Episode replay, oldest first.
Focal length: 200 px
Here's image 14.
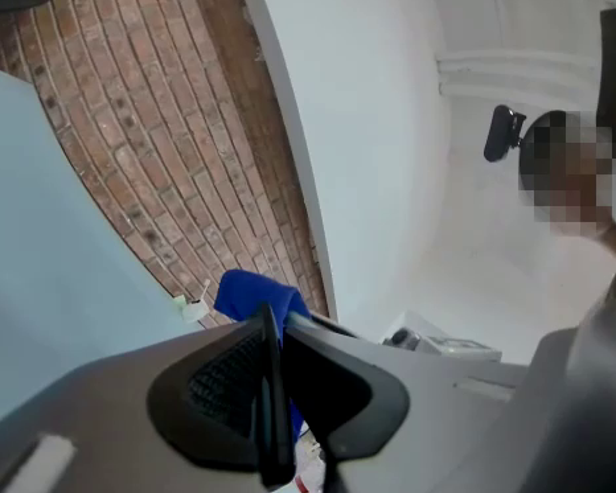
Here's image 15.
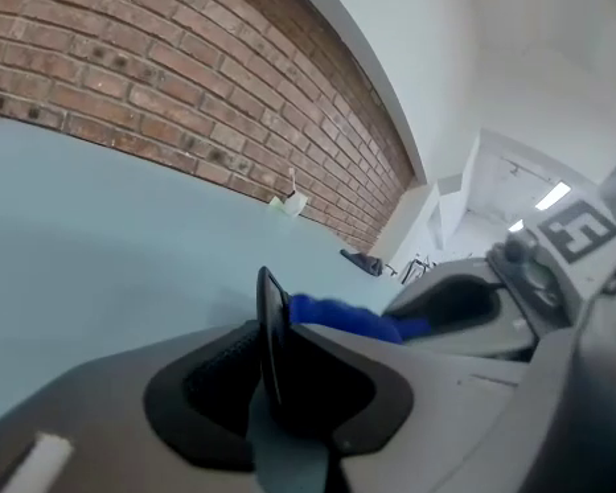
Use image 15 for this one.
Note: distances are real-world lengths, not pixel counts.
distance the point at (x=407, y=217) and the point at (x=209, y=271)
About 167.5 cm.
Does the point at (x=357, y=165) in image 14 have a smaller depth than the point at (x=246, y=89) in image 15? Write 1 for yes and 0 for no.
0
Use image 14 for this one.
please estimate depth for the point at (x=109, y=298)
About 29.0 cm.
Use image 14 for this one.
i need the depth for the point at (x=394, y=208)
About 118.0 cm.
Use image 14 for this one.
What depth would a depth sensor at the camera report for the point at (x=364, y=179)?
About 87.5 cm.
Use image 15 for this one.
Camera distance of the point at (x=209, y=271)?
About 20.3 cm.
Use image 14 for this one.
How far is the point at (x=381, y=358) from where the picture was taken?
About 7.2 cm.
